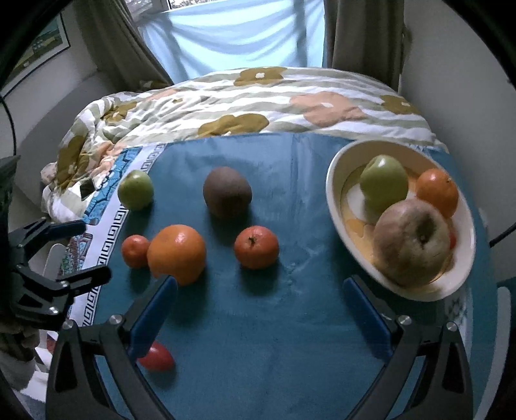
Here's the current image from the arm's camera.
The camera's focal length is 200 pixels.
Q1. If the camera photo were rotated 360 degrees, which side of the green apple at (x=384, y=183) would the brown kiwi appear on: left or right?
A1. left

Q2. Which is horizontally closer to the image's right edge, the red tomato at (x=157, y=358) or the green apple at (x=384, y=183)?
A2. the green apple

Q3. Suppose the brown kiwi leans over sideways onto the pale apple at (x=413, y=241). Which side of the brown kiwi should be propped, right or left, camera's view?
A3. right

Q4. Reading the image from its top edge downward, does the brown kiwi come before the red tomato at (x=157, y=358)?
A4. yes

